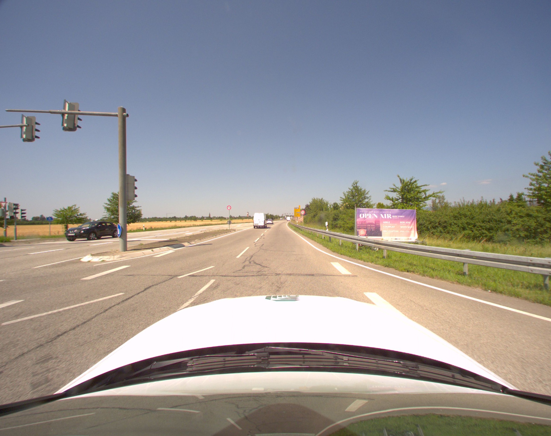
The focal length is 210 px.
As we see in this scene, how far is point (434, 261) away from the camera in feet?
22.9

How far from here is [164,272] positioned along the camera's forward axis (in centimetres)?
604

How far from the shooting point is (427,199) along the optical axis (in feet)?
64.4

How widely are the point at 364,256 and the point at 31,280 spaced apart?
10057 mm

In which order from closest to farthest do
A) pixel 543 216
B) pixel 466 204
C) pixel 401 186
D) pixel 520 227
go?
pixel 543 216
pixel 520 227
pixel 466 204
pixel 401 186

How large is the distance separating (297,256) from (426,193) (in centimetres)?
1795

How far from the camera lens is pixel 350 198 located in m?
29.3

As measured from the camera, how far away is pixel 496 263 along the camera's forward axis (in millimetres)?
4485

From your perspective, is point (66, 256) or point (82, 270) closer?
point (82, 270)

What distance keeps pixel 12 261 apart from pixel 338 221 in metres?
27.3

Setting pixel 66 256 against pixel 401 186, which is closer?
pixel 66 256

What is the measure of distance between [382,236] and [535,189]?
12292 mm

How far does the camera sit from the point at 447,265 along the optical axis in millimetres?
6485

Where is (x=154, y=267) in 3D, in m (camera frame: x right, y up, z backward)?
(-4.08, -1.61, -6.72)

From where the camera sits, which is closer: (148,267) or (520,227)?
(148,267)

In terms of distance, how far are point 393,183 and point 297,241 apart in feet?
46.0

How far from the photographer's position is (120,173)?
8963 mm

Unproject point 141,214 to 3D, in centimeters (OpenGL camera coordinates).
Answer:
(-2754, 48, -4116)

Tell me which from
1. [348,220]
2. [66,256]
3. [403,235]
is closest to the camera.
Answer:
[66,256]

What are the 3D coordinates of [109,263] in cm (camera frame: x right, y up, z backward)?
(-612, -164, -743)

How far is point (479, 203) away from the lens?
50.7 ft

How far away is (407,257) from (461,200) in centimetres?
1281

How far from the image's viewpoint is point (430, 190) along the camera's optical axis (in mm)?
20318
